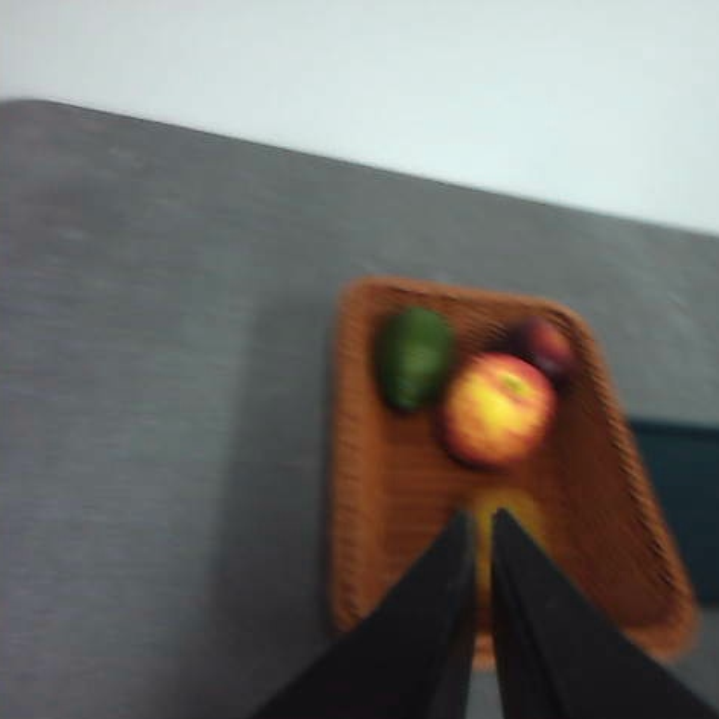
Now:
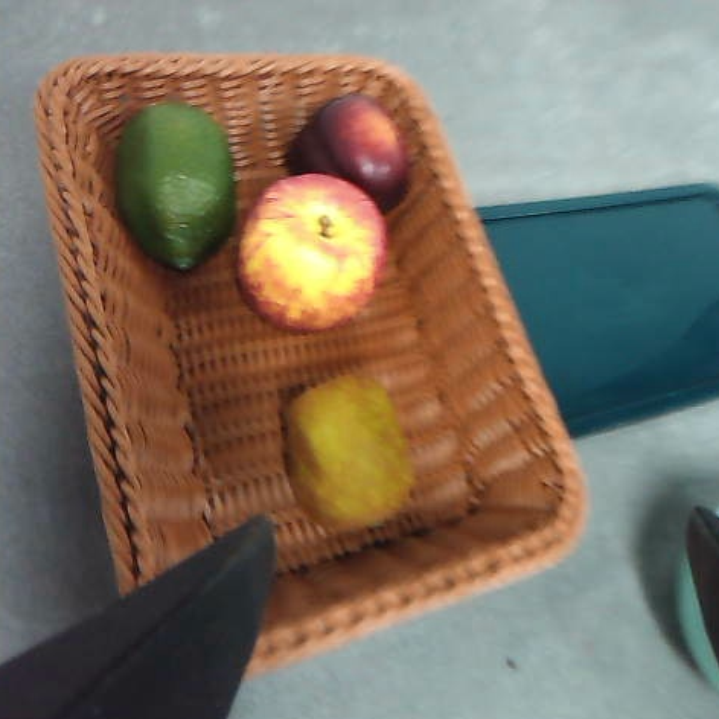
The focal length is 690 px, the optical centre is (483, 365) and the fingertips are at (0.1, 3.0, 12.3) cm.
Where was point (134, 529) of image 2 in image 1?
[353, 543]
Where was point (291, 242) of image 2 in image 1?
[487, 389]
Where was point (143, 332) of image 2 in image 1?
[375, 437]
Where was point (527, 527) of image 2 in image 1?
[640, 624]
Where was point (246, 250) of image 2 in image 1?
[454, 394]
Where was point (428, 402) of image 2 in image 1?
[566, 545]
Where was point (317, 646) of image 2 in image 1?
[477, 660]
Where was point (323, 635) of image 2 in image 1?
[487, 653]
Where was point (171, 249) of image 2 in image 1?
[403, 393]
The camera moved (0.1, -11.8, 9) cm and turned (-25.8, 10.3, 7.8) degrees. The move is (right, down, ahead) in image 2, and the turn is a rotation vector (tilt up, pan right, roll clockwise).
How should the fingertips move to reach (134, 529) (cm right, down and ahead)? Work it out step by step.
Same point in image 1: (353, 543)
Lens distortion: small
With the camera's turn undone = (353, 543) rotated by (25.8, -10.3, -7.8) degrees = (226, 253)
Disparity in y = 253 - 529 = -276 px
Pixels from centre = 253 - 365 = -112 px
Depth = (focal length × move down - pixels from centre × move ahead) / disparity = (690 × (-11.8) - (-112) × 9) / (-276) = (-8142 - (-1008)) / (-276) = -7134 / (-276) = 25.8 cm
Right of the camera ≈ -12.9 cm
Down from the camera ≈ 6.1 cm
Offset = (right, down, depth) - fingertips = (-12.9, 6.1, 25.8) - (0.1, 3.0, 12.3) = (-13.0, 3.1, 13.5) cm
Between the fingers? no
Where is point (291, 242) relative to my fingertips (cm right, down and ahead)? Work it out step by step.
Same point in image 1: (487, 389)
Lens distortion: small
With the camera's turn undone = (487, 389) rotated by (25.8, -10.3, -7.8) degrees = (335, 67)
Disparity in y = 67 - 242 = -175 px
Pixels from centre = 67 - 365 = -298 px
Depth = (focal length × move down - pixels from centre × move ahead) / disparity = (690 × (-11.8) - (-298) × 9) / (-175) = (-8142 - (-2682)) / (-175) = -5460 / (-175) = 31.2 cm
Right of the camera = (x - centre x) × depth / focal length = (291 - 483) × 31.2 / 690 = -8.7 cm
Down from the camera = (y - centre y) × depth / focal length = (242 - 365) × 31.2 / 690 = -5.6 cm
Offset = (right, down, depth) - fingertips = (-8.7, -5.6, 31.2) - (0.1, 3.0, 12.3) = (-8.8, -8.6, 18.9) cm
Between the fingers? no
